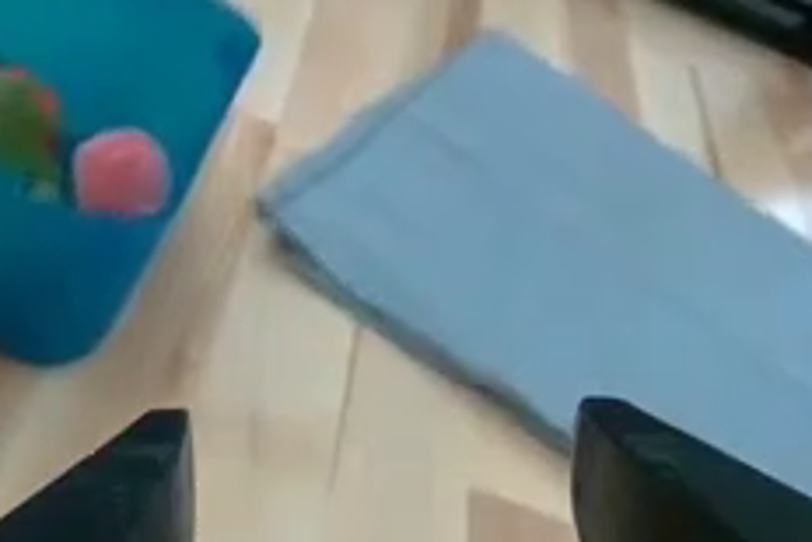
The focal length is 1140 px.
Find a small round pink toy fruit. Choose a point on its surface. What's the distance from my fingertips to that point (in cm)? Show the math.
Where the fingertips would meet: at (379, 454), depth ≈ 11.0 cm
Small round pink toy fruit: at (117, 159), depth ≈ 35.4 cm
Ahead = object depth − fingertip depth = 35.4 − 11.0 = 24.4 cm
Right of the fingertips ≈ -5.9 cm
Down from the fingertips ≈ -4.9 cm
Total distance = √(ahead² + right² + down²) = √(24.4² + (-5.9)² + (-4.9)²) = 25.6 cm
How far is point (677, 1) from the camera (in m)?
0.716
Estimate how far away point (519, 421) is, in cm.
38.0
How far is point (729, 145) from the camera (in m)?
0.597
